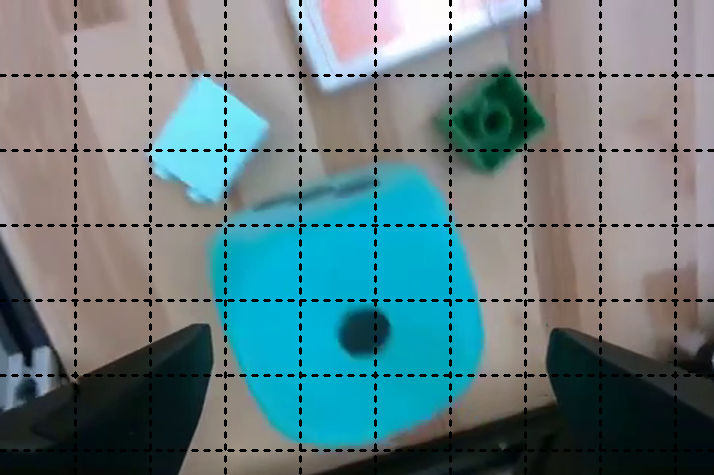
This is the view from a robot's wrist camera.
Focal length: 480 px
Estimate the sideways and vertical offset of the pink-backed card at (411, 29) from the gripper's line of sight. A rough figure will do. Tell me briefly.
I'd say 17 millimeters to the right and 76 millimeters up.
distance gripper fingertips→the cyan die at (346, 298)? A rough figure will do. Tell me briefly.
It measures 34 millimeters.
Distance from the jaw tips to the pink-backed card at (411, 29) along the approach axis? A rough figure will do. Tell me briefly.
It's 105 millimeters.
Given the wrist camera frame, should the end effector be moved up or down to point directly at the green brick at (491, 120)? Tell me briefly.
Up in the wrist-cam view.
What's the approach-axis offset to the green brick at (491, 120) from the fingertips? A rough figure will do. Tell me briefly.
111 millimeters along the approach axis.
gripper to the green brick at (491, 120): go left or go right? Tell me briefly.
For the green brick at (491, 120), it's right.
